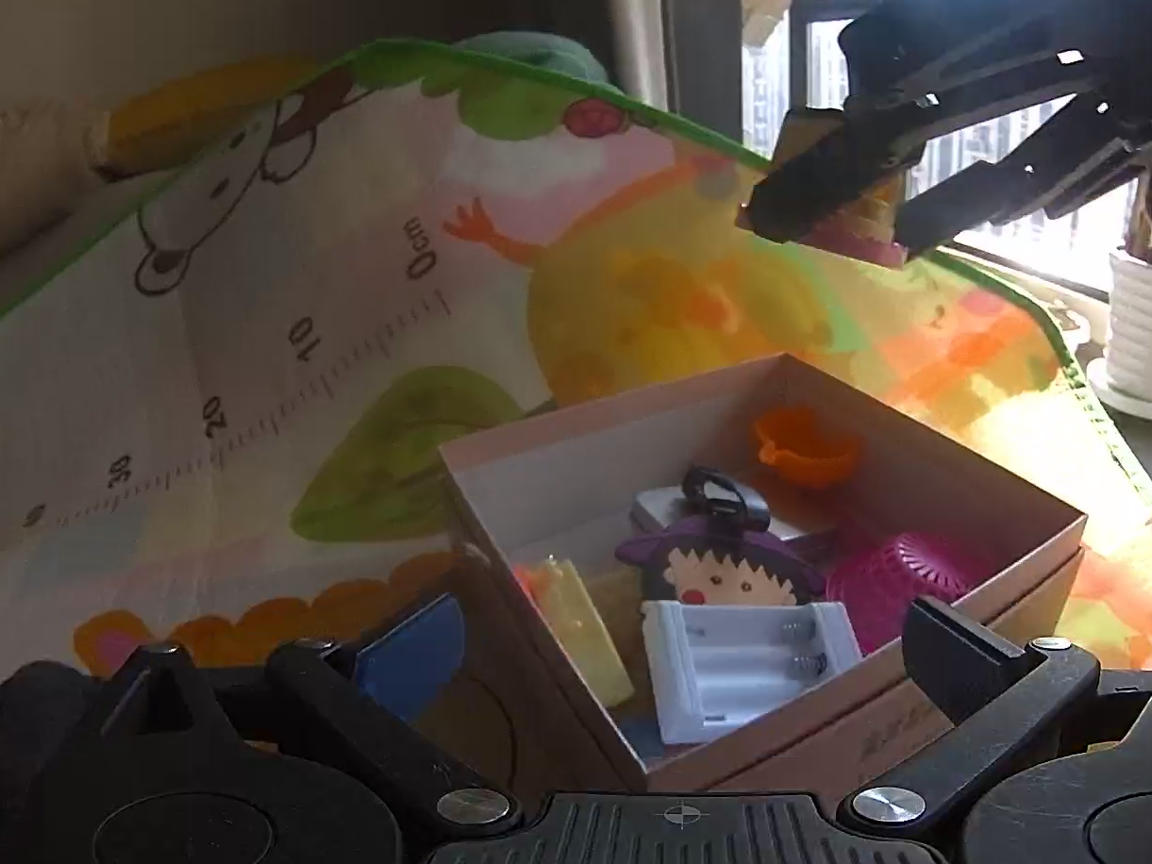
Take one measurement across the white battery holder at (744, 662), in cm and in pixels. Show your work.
Real span ≈ 6.7 cm
Edge pixels: (649, 677), (856, 642)
Apparent span = √((856 − 649)² + (677 − 642)²) = 210 px
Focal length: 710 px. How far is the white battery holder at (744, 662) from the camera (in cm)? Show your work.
Distance = focal length × real span / apparent span = 710 × 6.7 / 210 = 22.7 cm
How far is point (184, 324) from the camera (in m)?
0.47
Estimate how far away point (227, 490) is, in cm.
40.8
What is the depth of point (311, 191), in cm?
46.6
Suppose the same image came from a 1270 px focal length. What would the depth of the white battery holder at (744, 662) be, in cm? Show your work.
Distance = focal length × real span / apparent span = 1270 × 6.7 / 210 = 40.5 cm
